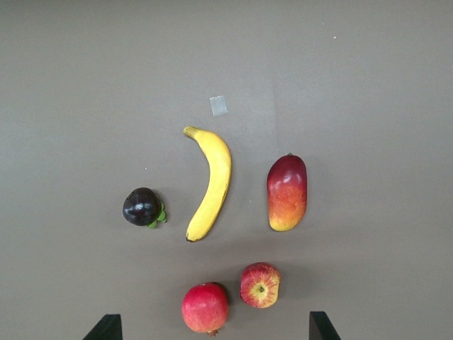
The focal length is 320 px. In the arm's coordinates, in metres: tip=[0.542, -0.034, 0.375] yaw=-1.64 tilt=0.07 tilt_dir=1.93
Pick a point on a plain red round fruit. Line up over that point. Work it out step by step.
Plain red round fruit: pixel (205, 303)
Where the gripper would land: (246, 210)
Offset right in the picture ≈ -0.066 m
Offset up in the picture ≈ -0.139 m
Picture right, in the arm's axes = (cos(yaw), sin(yaw)) = (cos(-1.64), sin(-1.64)) = (-0.069, -0.998)
Picture up, in the arm's axes = (-sin(yaw), cos(yaw)) = (0.998, -0.069)
Move = offset right · picture right + offset up · picture up = -0.066 · (-0.069, -0.998) + (-0.139) · (0.998, -0.069) = (-0.134, 0.075) m
Goal = tip + move = (0.542, -0.034) + (-0.134, 0.075) = (0.408, 0.041) m
Distance to move = √((-0.134)² + 0.075²) = 0.154 m
Lined up to begin with (within 0.02 m)? 0.154 ≥ 0.02, so no
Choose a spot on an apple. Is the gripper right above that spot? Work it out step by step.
Apple: pixel (261, 278)
Where the gripper would land: (246, 210)
Offset right in the picture ≈ 0.024 m
Offset up in the picture ≈ -0.098 m
Picture right, in the arm's axes = (cos(yaw), sin(yaw)) = (cos(-1.64), sin(-1.64)) = (-0.069, -0.998)
Picture up, in the arm's axes = (-sin(yaw), cos(yaw)) = (0.998, -0.069)
Move = offset right · picture right + offset up · picture up = 0.024 · (-0.069, -0.998) + (-0.098) · (0.998, -0.069) = (-0.099, -0.017) m
Goal = tip + move = (0.542, -0.034) + (-0.099, -0.017) = (0.443, -0.051) m
Distance to move = √((-0.099)² + (-0.017)²) = 0.100 m
Lined up (within 0.02 m)? 0.100 ≥ 0.02, so no
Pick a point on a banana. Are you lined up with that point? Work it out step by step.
Banana: pixel (214, 147)
Where the gripper would land: (246, 210)
Offset right in the picture ≈ -0.048 m
Offset up in the picture ≈ 0.105 m
Picture right, in the arm's axes = (cos(yaw), sin(yaw)) = (cos(-1.64), sin(-1.64)) = (-0.069, -0.998)
Picture up, in the arm's axes = (-sin(yaw), cos(yaw)) = (0.998, -0.069)
Move = offset right · picture right + offset up · picture up = -0.048 · (-0.069, -0.998) + 0.105 · (0.998, -0.069) = (0.108, 0.041) m
Goal = tip + move = (0.542, -0.034) + (0.108, 0.041) = (0.650, 0.007) m
Distance to move = √(0.108² + 0.041²) = 0.116 m
Lined up (within 0.02 m)? 0.116 ≥ 0.02, so no
